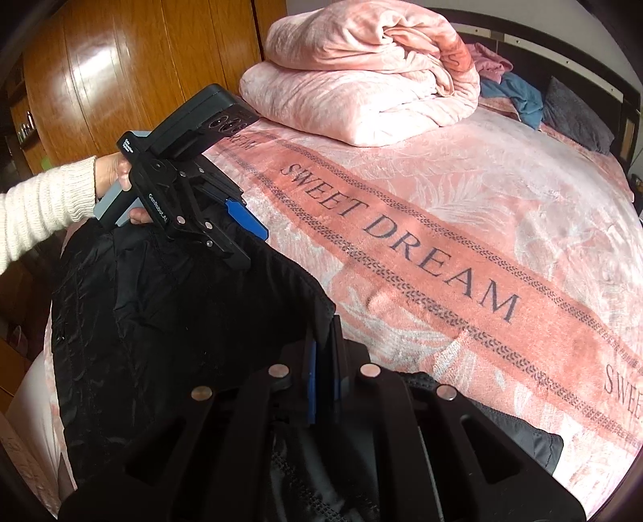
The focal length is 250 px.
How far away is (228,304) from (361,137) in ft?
1.328

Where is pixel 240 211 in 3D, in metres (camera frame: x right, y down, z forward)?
(-0.086, -0.053, 0.243)

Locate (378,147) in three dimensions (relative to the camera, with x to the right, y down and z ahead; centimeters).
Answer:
(11.3, -23.7, 45.9)

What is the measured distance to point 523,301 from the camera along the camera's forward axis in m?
0.200

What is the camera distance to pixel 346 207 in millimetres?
329

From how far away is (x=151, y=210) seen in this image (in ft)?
0.478

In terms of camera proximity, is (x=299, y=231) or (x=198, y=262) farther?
(x=299, y=231)

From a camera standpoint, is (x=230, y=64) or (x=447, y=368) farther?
(x=230, y=64)

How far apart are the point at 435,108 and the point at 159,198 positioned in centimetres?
63.6

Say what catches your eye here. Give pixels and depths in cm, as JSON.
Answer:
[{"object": "black pants", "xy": [168, 321], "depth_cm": 21.0}]

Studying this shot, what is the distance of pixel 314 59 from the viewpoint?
404 mm

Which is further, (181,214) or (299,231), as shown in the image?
(299,231)

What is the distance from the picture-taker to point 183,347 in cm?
19.0

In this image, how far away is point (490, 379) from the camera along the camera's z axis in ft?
0.522

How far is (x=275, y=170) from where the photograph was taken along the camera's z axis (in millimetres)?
418

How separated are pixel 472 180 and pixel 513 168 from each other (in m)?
0.163

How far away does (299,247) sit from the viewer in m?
0.287

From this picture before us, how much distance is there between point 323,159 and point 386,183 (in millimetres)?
140
